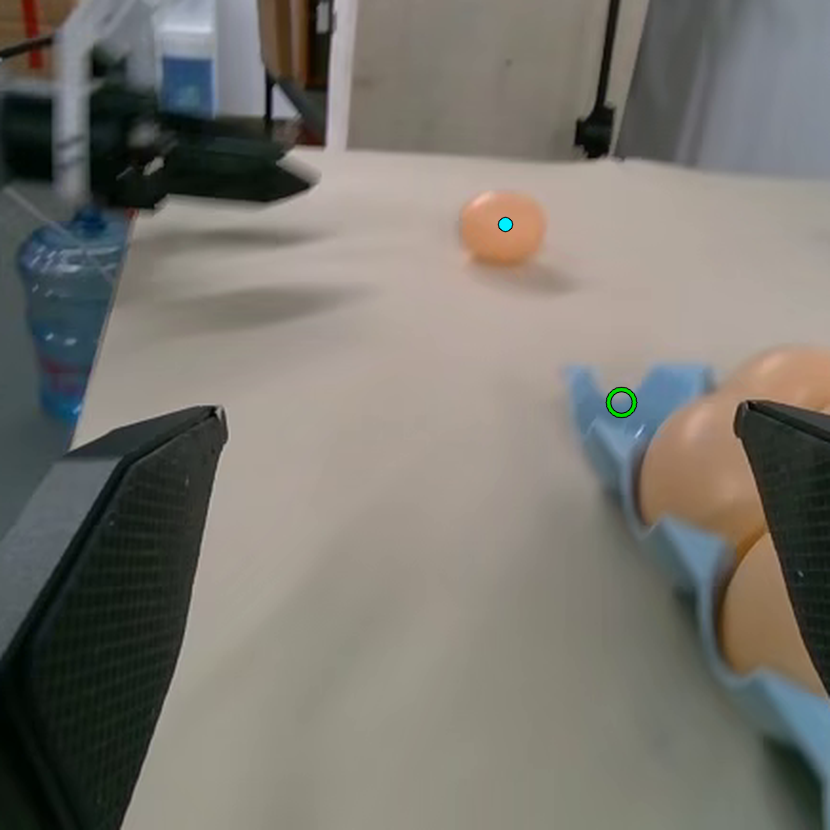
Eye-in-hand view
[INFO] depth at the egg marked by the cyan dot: 41 cm
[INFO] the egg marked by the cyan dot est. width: 5 cm
